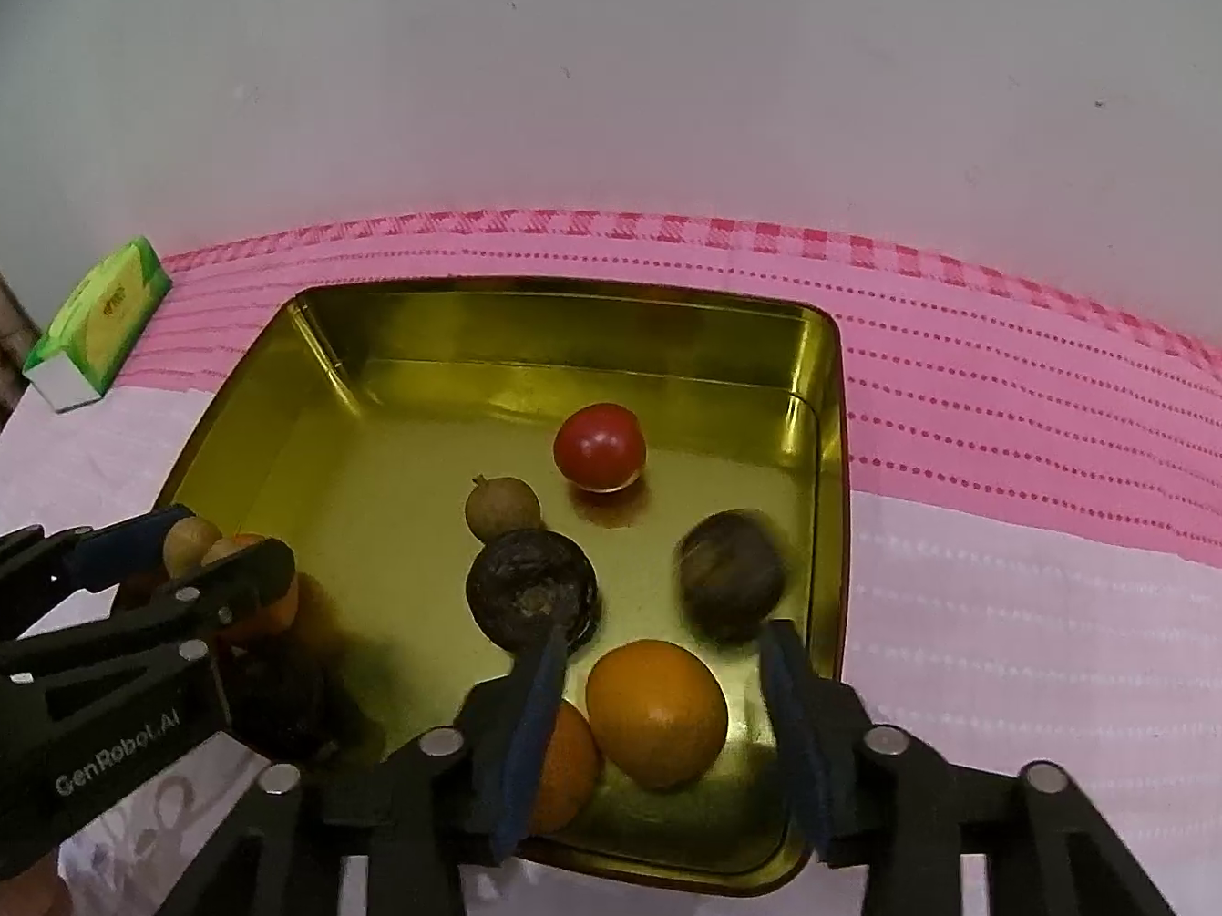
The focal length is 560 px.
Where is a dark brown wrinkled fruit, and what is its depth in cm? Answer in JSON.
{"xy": [733, 564], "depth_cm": 16.1}
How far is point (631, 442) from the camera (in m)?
0.184
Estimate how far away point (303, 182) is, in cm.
29.6
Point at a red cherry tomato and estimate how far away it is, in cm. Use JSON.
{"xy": [600, 441], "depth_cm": 18.1}
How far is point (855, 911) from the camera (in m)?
0.123
